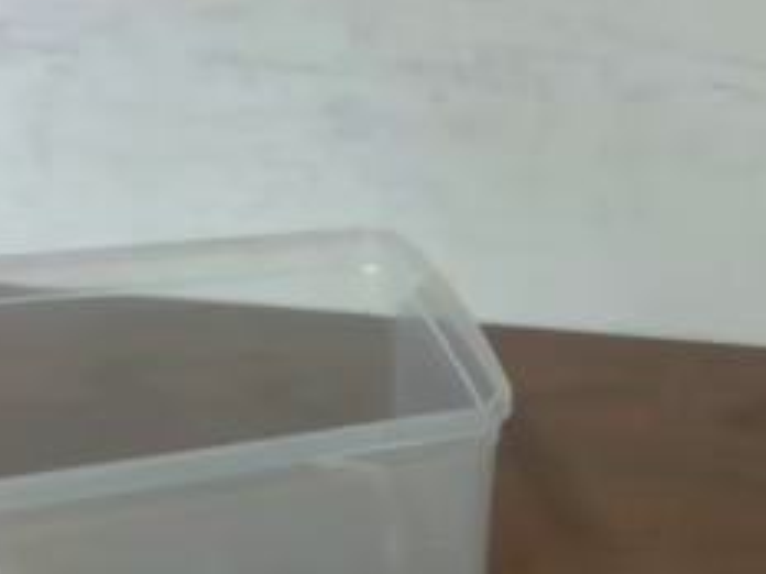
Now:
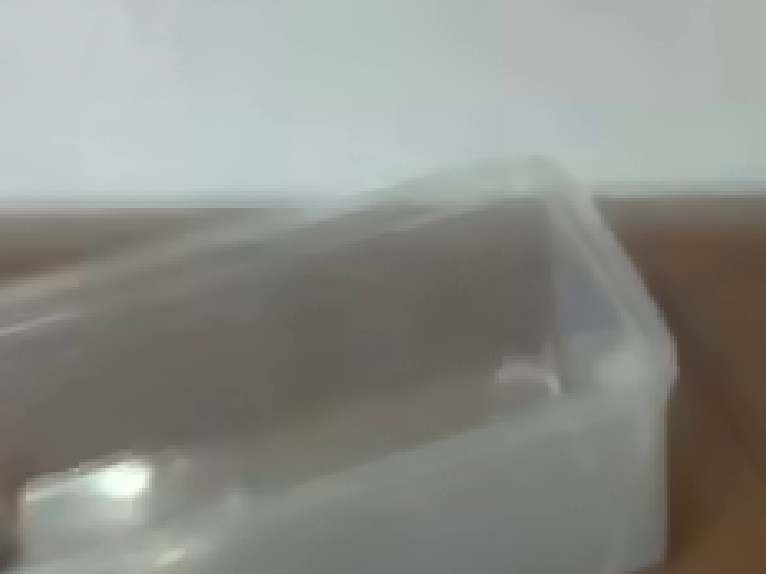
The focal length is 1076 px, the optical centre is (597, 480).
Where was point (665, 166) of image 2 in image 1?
[515, 292]
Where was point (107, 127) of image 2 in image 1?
out of view
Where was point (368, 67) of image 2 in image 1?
[226, 159]
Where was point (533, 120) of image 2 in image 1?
[388, 231]
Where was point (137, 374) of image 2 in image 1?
out of view
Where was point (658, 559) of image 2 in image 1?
out of view
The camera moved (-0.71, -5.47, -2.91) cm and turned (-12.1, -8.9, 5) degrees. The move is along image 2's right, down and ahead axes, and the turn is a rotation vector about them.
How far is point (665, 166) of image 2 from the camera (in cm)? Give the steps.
Match in image 1: (515, 292)
Lens distortion: small
Corrected for the turn = (515, 292) rotated by (12.1, 8.9, -5) degrees = (656, 46)
Parallax in y = 46 - 166 = -120 px
Pixels from centre = 46 - 480 = -434 px
Depth = (focal length * move down - pixels from centre * move ahead) / parallax = (1076 * (-5.47) - (-434) * (-2.91)) / (-120) = (-5885.72 - 1262.94) / (-120) = -7148.66 / (-120) = 59.6 cm
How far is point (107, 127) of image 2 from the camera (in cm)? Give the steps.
Match in image 1: out of view, so can't triangulate
Depth ~ 66.1 cm
